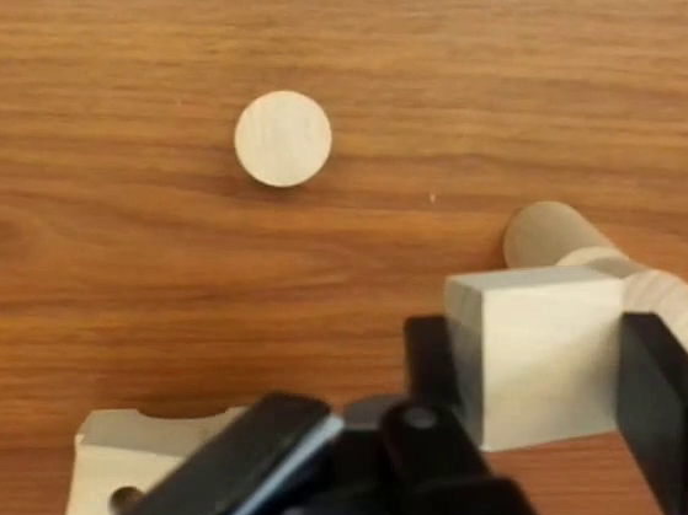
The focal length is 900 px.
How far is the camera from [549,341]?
166mm

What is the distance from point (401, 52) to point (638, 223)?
0.337 ft

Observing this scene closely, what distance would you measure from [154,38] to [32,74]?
4.0cm

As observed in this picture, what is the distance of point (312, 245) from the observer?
1.014 feet

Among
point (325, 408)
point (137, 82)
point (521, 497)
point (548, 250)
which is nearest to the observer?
point (521, 497)

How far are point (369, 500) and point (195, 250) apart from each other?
20.0 centimetres

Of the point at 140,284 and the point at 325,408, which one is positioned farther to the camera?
the point at 140,284

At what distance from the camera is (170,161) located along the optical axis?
0.995ft

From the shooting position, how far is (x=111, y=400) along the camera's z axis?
12.26 inches

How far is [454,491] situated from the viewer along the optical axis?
101 mm

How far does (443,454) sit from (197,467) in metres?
0.031

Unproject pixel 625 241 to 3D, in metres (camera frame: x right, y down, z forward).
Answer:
(0.100, -0.006, 0.316)

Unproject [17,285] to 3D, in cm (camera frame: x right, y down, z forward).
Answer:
(-10.7, 0.9, 30.5)

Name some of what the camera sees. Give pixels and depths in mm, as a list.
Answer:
- square block [548, 359]: 166 mm

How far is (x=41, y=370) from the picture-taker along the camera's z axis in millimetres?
309

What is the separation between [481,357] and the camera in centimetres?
16.5

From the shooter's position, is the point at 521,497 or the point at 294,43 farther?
the point at 294,43

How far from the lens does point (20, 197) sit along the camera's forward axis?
30.2 cm
